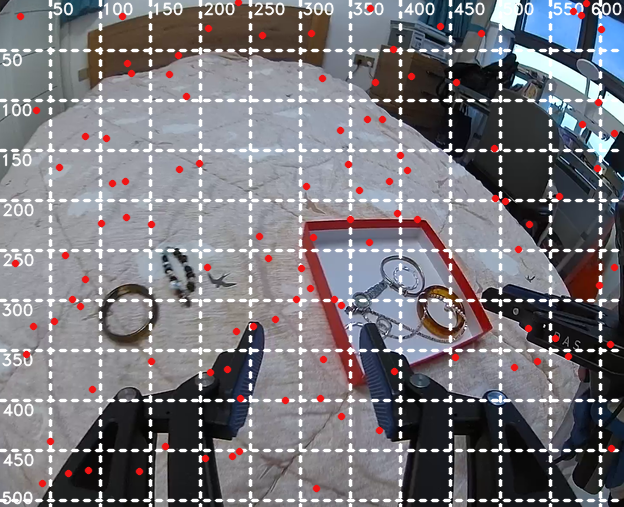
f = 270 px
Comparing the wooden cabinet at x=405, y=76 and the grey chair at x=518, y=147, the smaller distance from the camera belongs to the grey chair.
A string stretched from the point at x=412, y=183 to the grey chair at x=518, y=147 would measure 30.3 inches.
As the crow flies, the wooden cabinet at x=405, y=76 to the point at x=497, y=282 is 63.0 inches.
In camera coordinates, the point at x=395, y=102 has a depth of 60.6 inches.
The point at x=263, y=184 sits 17.9 inches from the camera.
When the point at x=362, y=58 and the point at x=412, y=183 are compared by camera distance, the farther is the point at x=362, y=58.
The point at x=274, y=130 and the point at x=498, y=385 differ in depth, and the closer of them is the point at x=498, y=385.
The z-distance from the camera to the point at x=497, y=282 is 14.5 inches.
